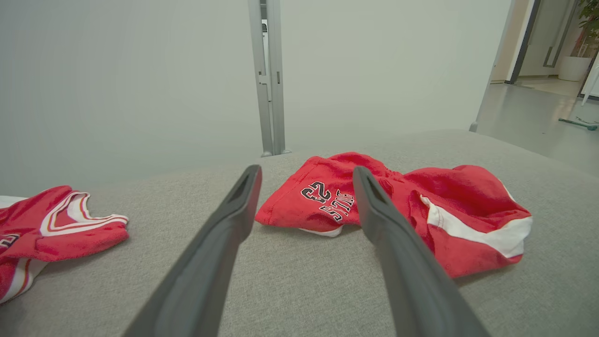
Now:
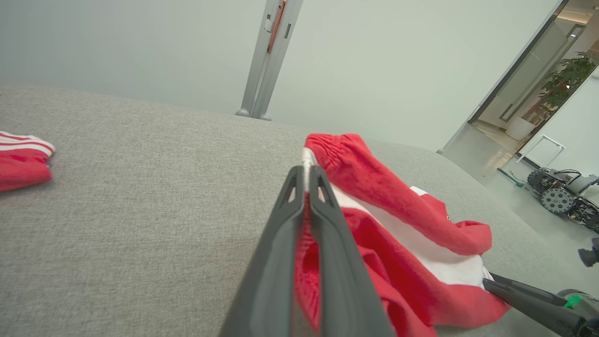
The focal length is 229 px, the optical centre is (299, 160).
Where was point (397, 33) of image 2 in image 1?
[374, 39]
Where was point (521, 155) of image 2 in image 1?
[584, 95]
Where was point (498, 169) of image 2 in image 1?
[560, 120]
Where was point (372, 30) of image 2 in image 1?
[350, 46]
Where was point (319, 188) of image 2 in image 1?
moved
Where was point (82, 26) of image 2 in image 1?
[131, 132]
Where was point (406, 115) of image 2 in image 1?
[419, 104]
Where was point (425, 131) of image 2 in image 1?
[447, 111]
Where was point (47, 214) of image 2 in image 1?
[129, 258]
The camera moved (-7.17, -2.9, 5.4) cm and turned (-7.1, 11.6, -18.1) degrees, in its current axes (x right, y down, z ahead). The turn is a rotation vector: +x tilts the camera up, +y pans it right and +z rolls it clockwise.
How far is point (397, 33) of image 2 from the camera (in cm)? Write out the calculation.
Match in image 1: (374, 39)
Lens distortion: small
Corrected for the turn = (374, 39) rotated by (7.1, -11.6, 18.1) degrees = (367, 33)
Disparity in x = 367 − 397 = -30 px
Pixels from centre = 367 − 299 = 68 px
Depth = (focal length × move right − pixels from centre × move ahead) ÷ disparity = (229 × (-7.17) − 68 × 5.4) ÷ (-30) = (-1641.93 − 367.2) ÷ (-30) = -2009.13 ÷ (-30) = 67.0 cm
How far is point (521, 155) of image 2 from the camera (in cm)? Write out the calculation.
Match in image 1: (584, 95)
Lens distortion: too large to triangulate
Depth by eye ≈ 297.9 cm
